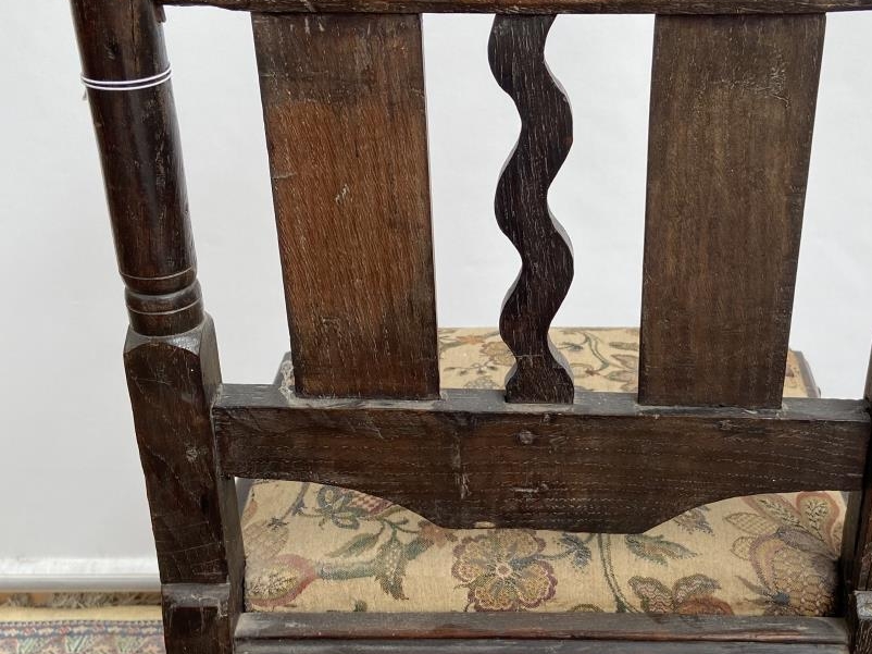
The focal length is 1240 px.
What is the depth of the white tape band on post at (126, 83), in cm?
81.0
